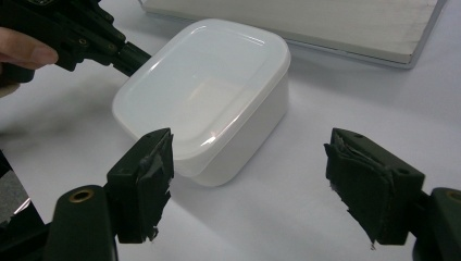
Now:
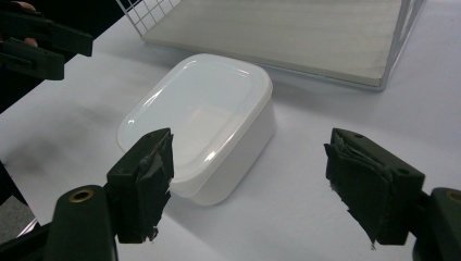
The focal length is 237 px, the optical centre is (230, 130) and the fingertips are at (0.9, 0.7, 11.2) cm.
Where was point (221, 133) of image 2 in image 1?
[228, 110]
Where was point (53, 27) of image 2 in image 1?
out of view
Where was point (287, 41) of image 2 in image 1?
[305, 13]
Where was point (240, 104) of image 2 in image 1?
[251, 79]
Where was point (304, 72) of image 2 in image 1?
[323, 46]
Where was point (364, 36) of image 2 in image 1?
[394, 7]
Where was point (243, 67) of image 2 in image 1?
[258, 36]
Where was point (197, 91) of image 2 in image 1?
[204, 61]
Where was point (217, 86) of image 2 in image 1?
[228, 56]
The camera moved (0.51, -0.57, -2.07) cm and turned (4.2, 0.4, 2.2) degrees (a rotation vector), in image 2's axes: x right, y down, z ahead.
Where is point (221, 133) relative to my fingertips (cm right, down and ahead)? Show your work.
Match in image 1: (228, 110)
Lens distortion: small
With the camera's turn undone = (228, 110) rotated by (-4.2, -0.4, -2.2) degrees = (226, 128)
Disparity in x = 226 - 221 = 5 px, too small to triangulate
Depth ≈ 17.4 cm
Right of the camera = (x - centre x) · depth / focal length = (221 - 230) · 17.4 / 237 = -0.7 cm
Down from the camera = (y - centre y) · depth / focal length = (133 - 130) · 17.4 / 237 = 0.2 cm
From the fingertips = (right, down, depth) - fingertips = (-0.7, 0.2, 17.4) - (0.9, 0.7, 11.2) = (-1.6, -0.5, 6.2) cm
Would closing now pinch that exact spot? no
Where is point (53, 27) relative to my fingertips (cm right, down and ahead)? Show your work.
Match in image 1: out of view, so can't triangulate
Depth ≈ 24.4 cm
Right of the camera = (x - centre x) · depth / focal length = (53 - 230) · 24.4 / 237 = -18.2 cm
Down from the camera = (y - centre y) · depth / focal length = (27 - 130) · 24.4 / 237 = -10.6 cm
From the fingertips = (right, down, depth) - fingertips = (-18.2, -10.6, 24.4) - (0.9, 0.7, 11.2) = (-19.1, -11.3, 13.2) cm
Would closing now pinch that exact spot? no
